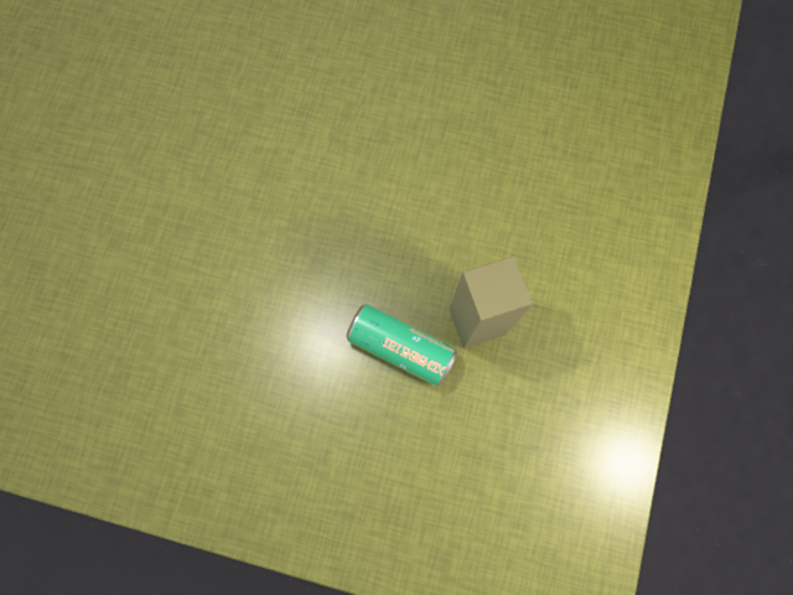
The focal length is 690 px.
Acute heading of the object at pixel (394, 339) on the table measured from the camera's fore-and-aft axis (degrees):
65°
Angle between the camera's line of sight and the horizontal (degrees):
76°
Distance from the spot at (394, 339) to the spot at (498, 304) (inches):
7 inches
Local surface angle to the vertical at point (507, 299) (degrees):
90°
